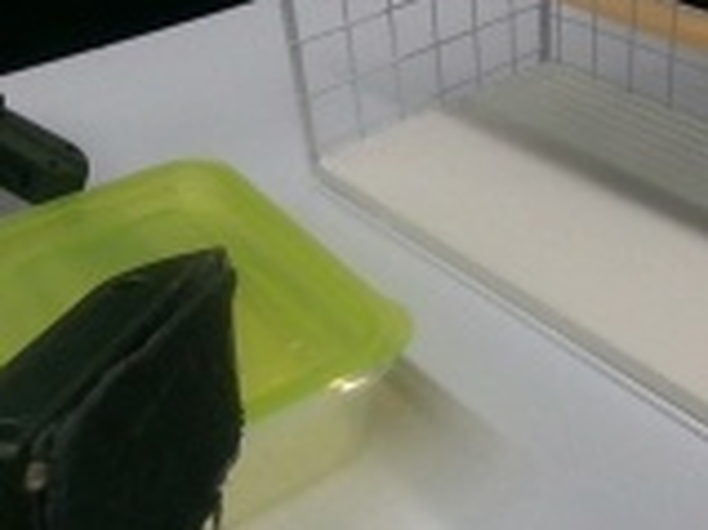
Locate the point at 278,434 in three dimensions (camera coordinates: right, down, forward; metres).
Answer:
(-0.021, 0.050, 0.296)

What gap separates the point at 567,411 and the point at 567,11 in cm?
32.7

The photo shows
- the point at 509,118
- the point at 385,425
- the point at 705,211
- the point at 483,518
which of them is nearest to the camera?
the point at 483,518

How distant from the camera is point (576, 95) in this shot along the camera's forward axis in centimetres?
48.1

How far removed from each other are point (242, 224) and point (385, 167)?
86mm

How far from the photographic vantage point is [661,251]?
14.43 inches

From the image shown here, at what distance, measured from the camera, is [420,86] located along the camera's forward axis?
0.536 meters

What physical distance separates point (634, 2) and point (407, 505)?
0.391 m

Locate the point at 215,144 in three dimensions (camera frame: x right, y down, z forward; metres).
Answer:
(-0.067, -0.061, 0.508)

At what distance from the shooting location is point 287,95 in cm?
54.5

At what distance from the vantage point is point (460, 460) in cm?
31.4

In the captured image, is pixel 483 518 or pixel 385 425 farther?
pixel 385 425

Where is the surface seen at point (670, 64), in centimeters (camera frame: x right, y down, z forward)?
(17.1, -10.9, 50.4)

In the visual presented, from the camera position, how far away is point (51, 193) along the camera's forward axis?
1.247ft

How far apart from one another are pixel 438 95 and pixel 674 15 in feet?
0.550

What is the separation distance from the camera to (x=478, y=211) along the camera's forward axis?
0.406 m

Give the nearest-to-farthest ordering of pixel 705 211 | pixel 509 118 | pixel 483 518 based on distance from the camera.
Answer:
pixel 483 518, pixel 705 211, pixel 509 118

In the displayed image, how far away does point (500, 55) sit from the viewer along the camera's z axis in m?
0.543

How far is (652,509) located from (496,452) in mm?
54

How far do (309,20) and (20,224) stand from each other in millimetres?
305

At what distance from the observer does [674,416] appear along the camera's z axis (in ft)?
1.026

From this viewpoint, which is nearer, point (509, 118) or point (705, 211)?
point (705, 211)
